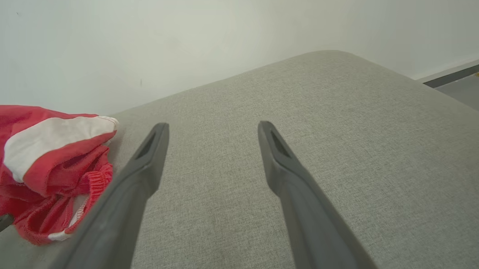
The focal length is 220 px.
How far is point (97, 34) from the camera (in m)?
0.53
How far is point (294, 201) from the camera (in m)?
0.07
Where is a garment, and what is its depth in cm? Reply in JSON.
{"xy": [24, 154], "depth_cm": 19.6}
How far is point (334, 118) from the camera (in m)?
0.27
